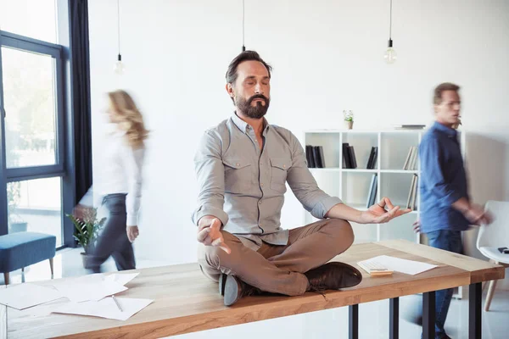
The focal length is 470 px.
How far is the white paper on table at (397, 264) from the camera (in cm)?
212.9
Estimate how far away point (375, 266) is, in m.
2.050
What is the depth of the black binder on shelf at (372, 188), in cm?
435.2
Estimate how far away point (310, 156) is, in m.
4.504
